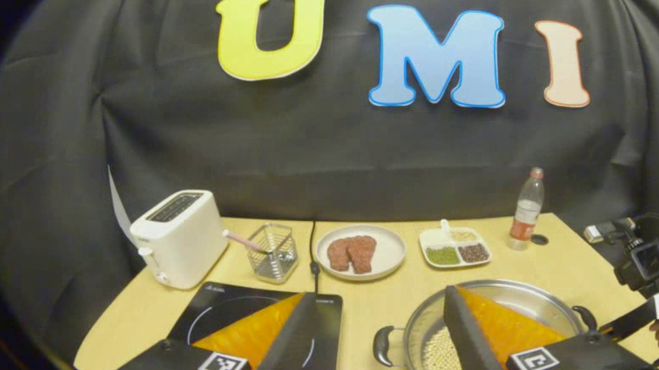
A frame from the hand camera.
Q1. please estimate depth for the white toaster at (174, 236)
A1. around 49.9cm

Q2. please estimate depth for the spot at (485, 135)
A2. around 63.8cm

Q3. please estimate depth for the pot at (534, 291)
A3. around 32.3cm

Q4. please estimate depth for the spot at (304, 262)
A4. around 62.8cm

Q5. please estimate depth for the spot at (218, 115)
A5. around 71.9cm

